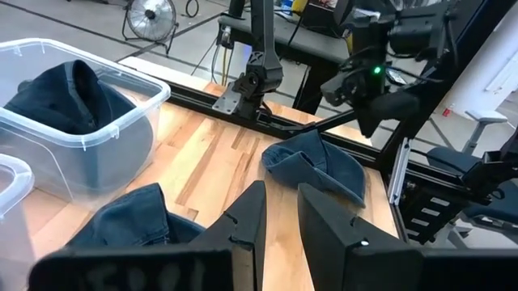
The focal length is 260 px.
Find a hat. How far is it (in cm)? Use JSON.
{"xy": [303, 160], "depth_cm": 46.0}
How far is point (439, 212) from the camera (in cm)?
65.7
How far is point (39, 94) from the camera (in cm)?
42.0
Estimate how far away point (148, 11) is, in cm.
292.7
